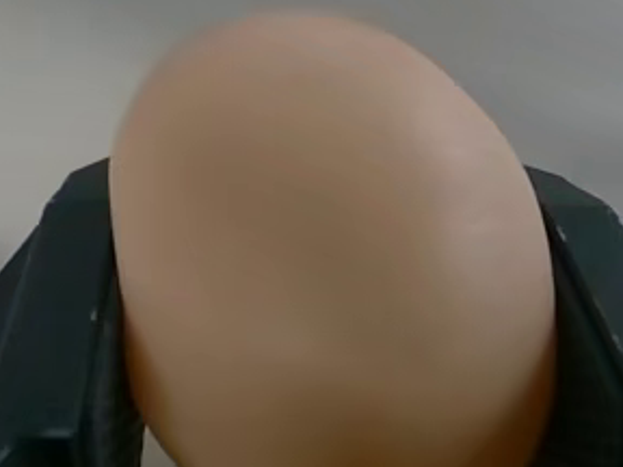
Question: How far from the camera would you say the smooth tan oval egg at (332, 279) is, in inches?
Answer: 2.6 in

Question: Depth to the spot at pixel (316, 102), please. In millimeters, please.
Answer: 70 mm

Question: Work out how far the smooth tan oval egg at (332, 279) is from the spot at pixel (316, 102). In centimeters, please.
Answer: 1.5 cm

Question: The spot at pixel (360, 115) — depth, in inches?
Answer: 2.7 in

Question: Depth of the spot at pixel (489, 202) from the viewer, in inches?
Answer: 2.8 in

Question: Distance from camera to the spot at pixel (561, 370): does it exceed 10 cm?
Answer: no

